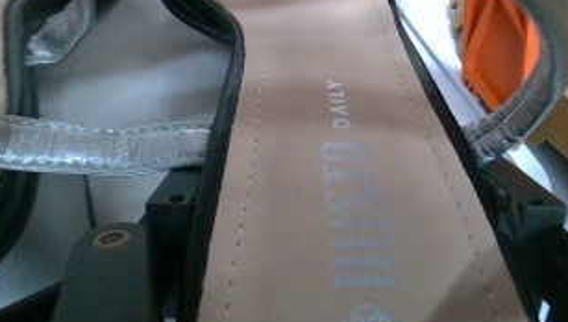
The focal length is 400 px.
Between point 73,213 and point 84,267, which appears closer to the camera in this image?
point 84,267

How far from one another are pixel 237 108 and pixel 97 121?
0.077 m

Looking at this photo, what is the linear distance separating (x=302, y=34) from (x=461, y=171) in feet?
0.194

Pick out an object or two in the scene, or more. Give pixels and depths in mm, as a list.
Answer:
- orange rack leg [493,41]: 145 mm
- sandal [328,180]: 76 mm

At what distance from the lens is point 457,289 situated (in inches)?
2.37

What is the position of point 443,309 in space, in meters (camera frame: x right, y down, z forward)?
(0.024, 0.022, 0.058)

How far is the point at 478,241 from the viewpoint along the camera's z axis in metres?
0.066

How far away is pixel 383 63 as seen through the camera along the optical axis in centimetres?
10.2

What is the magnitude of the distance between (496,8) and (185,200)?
12.9cm

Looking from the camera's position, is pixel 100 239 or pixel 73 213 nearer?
pixel 100 239

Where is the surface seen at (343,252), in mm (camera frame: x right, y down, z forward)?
(10, 15, 65)

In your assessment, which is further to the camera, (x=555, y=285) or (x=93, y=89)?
(x=93, y=89)

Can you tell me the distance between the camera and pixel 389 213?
0.231ft

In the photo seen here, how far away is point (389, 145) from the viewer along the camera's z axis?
82mm

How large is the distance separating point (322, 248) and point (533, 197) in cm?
4.4

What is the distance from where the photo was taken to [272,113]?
0.089 metres

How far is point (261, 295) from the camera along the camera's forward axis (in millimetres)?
60

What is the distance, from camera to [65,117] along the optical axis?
14.5 centimetres
